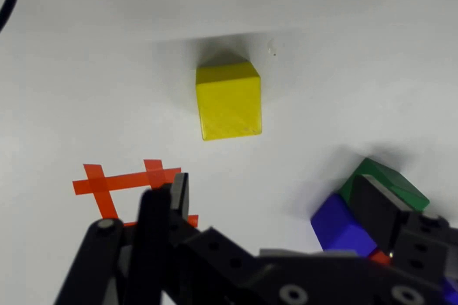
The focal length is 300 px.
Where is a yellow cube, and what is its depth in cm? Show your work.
Position in the image: (230, 107)
Edges: (198, 104), (260, 97)
Apparent size = √((260 − 198)² + (104 − 97)²) = 62 px
Physical size ≈ 4.9 cm
Distance from the camera = focal length × physical size ÷ apparent size = 300 × 4.9 ÷ 62 = 23.7 cm
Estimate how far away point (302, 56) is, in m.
0.269
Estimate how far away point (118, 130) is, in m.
0.298
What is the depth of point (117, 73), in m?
0.271
